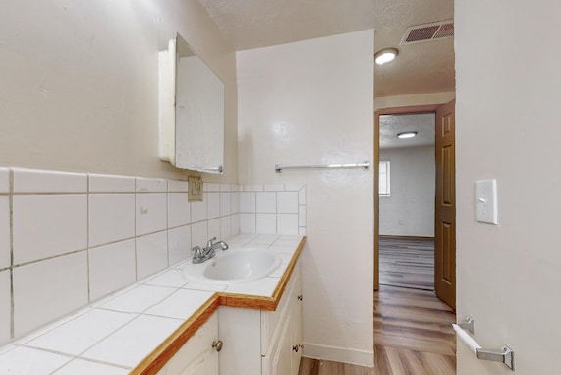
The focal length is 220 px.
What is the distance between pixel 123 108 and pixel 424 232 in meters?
5.96

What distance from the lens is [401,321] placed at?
1.97 meters

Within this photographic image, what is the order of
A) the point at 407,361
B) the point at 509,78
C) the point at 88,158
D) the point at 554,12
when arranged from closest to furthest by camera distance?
the point at 554,12 < the point at 509,78 < the point at 88,158 < the point at 407,361

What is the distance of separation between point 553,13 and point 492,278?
0.53 m

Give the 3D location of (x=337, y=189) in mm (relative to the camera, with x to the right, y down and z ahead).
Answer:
(399, 16, 1578)

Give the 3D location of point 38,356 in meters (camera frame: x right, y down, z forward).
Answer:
(-0.47, 0.33, 0.41)

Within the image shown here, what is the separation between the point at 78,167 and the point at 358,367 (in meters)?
1.87

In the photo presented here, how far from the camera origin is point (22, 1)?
0.50 metres

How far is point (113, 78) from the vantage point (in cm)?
72

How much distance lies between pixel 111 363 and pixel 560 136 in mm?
868

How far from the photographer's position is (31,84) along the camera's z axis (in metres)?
0.51

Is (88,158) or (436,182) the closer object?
(88,158)

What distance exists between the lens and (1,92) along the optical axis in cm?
46

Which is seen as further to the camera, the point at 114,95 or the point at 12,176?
the point at 114,95

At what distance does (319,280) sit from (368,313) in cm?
38

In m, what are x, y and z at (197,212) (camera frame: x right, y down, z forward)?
(-0.44, 0.13, 1.15)

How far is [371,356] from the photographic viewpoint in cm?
148

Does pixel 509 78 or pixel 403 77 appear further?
pixel 403 77

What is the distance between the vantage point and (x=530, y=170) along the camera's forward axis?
1.43 feet

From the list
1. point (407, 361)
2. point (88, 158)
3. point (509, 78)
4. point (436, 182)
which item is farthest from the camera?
point (436, 182)

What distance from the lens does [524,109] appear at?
45cm

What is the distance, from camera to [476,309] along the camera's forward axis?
59 centimetres

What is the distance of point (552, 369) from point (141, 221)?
1072mm
